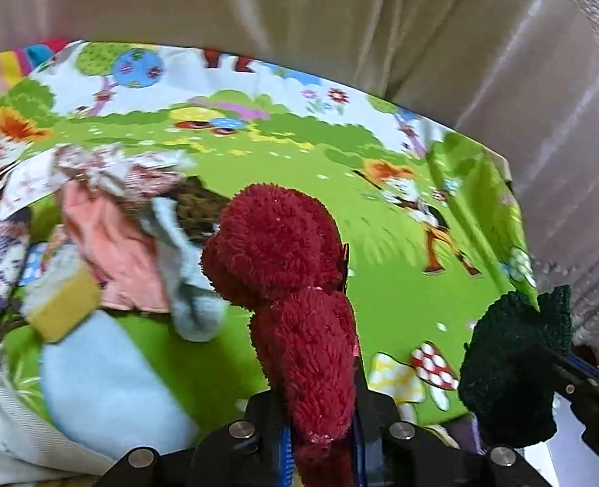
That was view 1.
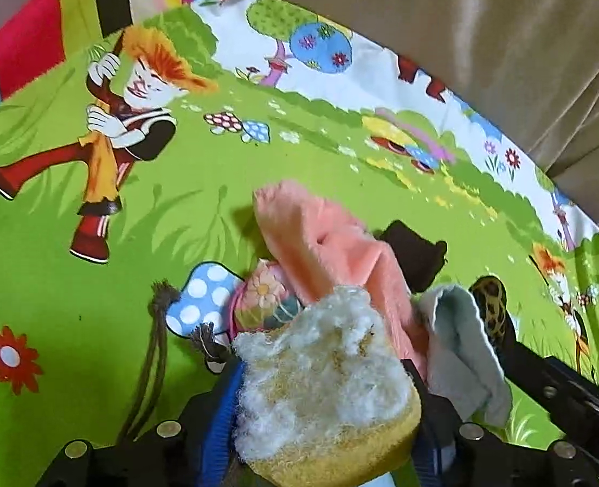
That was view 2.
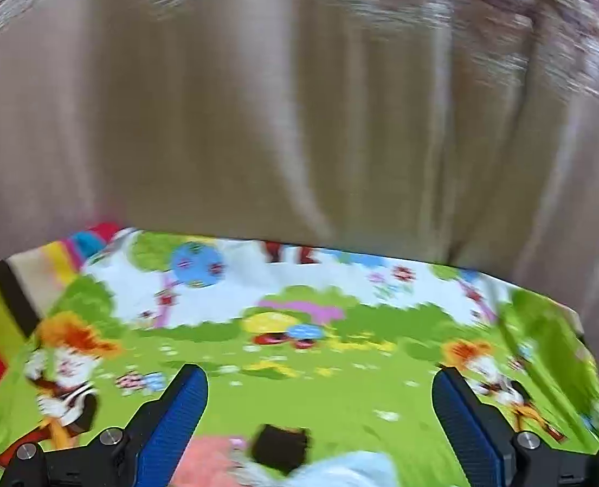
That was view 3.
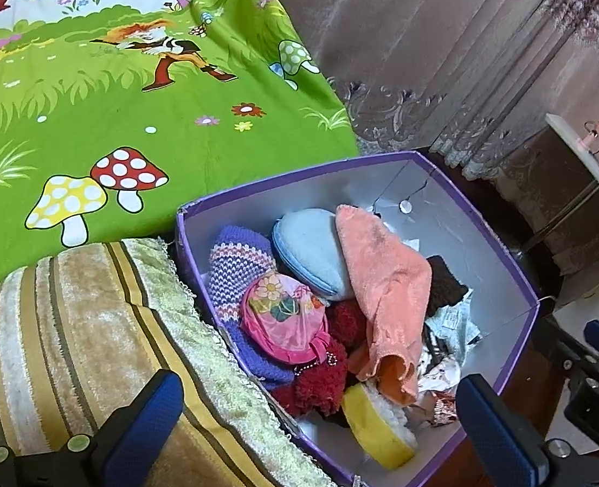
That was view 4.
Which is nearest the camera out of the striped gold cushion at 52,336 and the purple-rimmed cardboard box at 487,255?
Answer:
the striped gold cushion
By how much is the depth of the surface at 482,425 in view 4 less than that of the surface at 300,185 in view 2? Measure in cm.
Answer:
12.3 centimetres
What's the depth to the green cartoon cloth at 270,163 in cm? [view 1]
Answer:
roughly 44.8 centimetres
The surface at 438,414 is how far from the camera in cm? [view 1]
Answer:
roughly 25.6 centimetres
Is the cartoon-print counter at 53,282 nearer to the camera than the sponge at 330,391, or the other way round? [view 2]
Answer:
the sponge
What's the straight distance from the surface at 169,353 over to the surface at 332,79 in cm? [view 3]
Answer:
roughly 44.4 centimetres
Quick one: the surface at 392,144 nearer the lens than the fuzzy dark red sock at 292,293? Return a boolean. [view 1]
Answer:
false
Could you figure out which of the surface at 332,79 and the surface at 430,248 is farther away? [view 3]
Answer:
the surface at 430,248
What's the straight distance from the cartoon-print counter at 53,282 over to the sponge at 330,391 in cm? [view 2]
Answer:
roughly 15.6 centimetres
